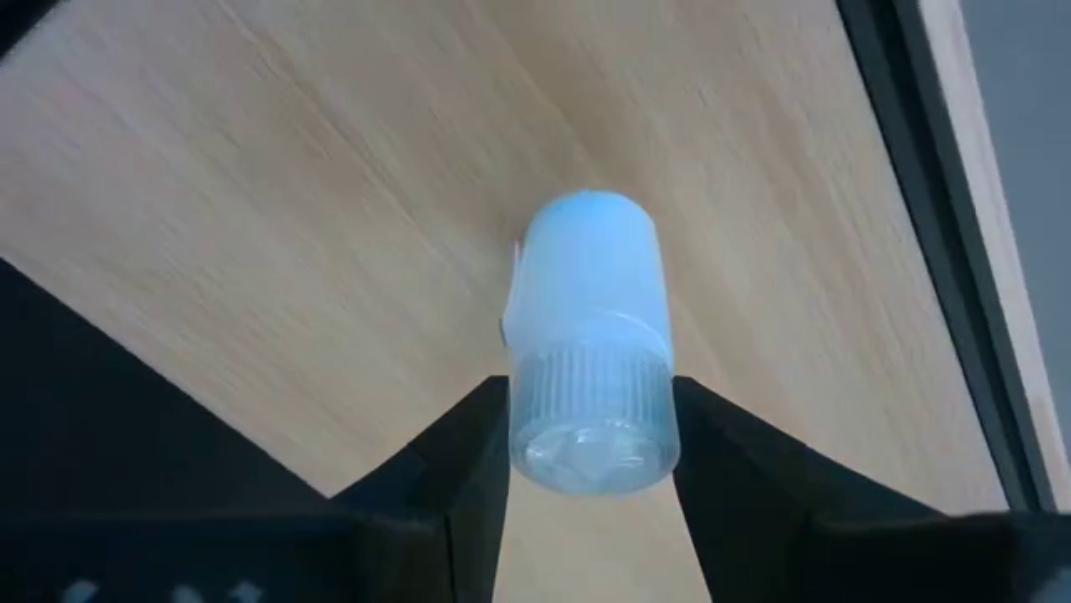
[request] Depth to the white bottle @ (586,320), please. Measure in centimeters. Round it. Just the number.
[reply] 10
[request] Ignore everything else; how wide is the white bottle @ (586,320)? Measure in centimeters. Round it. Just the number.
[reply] 3
